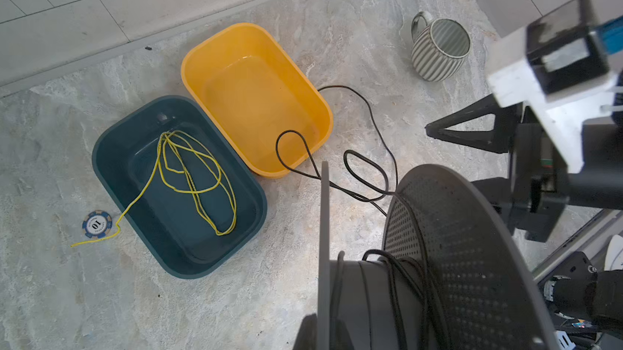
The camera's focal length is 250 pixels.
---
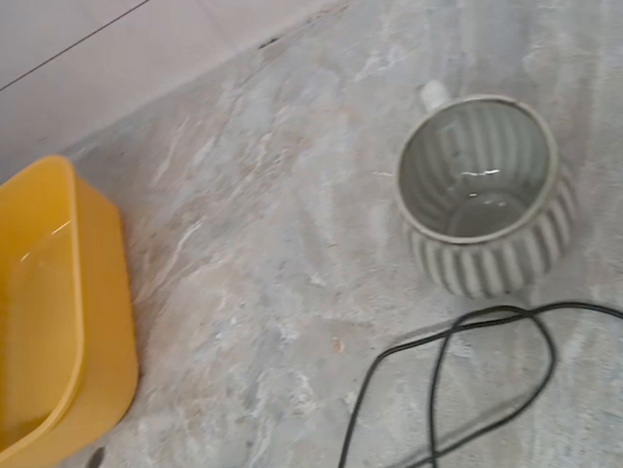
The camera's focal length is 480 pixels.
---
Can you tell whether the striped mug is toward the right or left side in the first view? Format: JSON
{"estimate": "right"}

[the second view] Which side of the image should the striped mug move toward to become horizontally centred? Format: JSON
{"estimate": "left"}

